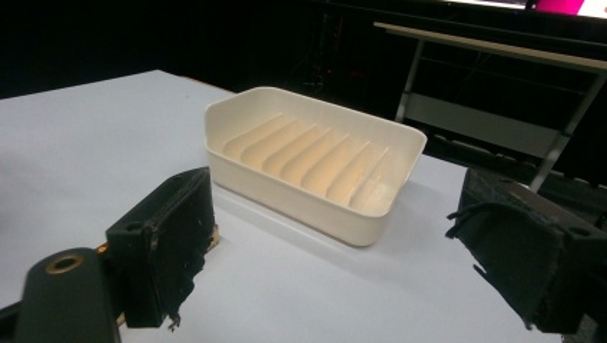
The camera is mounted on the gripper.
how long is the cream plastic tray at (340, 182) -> 25cm
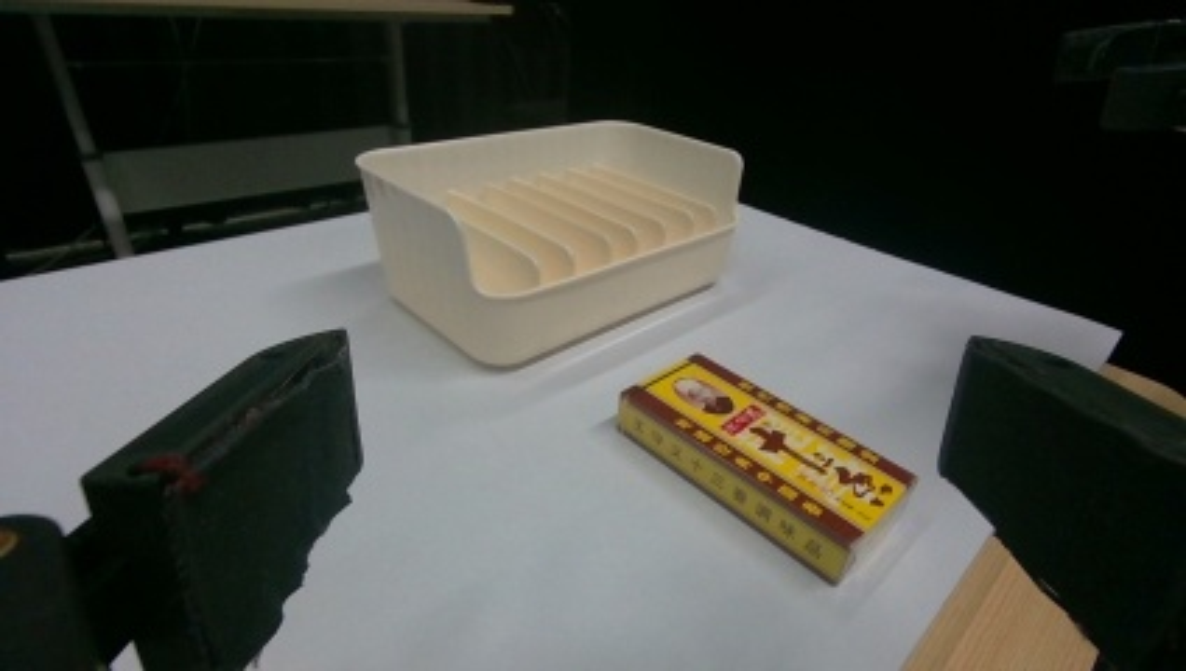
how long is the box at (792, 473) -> 12cm
